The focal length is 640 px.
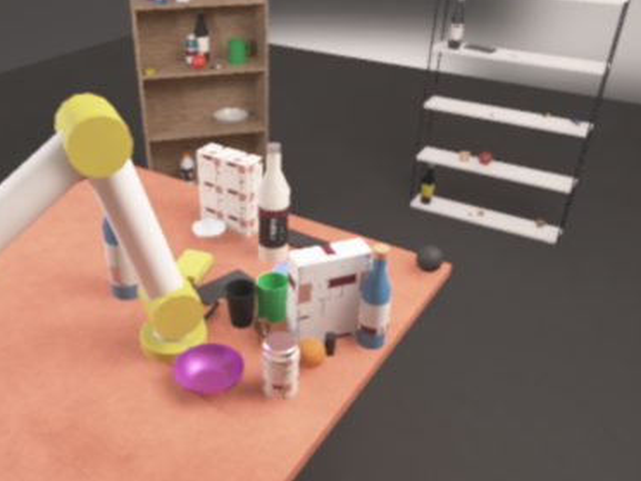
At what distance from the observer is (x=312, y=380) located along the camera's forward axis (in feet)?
4.093

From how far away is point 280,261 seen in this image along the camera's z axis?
1.609m

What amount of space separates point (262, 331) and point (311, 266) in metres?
0.199

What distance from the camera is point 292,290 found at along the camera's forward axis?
1.282 m

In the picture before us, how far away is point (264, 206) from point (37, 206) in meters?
0.627

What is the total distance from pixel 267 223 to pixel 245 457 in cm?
63.0

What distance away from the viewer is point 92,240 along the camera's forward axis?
5.440ft

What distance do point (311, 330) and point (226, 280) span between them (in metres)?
0.299

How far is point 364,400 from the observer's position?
227.9 centimetres

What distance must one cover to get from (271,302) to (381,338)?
0.245 meters

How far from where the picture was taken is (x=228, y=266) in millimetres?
1581

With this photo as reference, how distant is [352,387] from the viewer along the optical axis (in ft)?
4.061

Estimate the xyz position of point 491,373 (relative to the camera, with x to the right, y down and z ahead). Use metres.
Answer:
(0.639, 0.499, 2.444)

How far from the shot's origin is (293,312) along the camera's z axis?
1297 mm

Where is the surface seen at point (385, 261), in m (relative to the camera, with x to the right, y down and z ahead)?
(0.123, 0.041, 1.244)

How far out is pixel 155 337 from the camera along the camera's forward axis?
1.279 meters

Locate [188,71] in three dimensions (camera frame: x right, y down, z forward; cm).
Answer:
(-57.2, -73.2, 274.3)

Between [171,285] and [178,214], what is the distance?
24.95 inches
